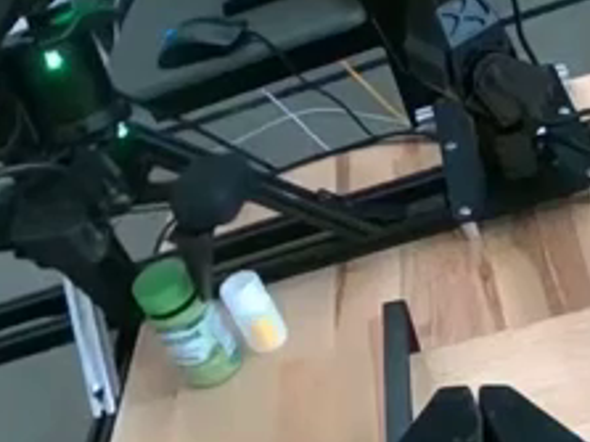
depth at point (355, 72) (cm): 104
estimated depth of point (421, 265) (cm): 69
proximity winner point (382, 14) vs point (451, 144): point (451, 144)
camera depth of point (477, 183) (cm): 70
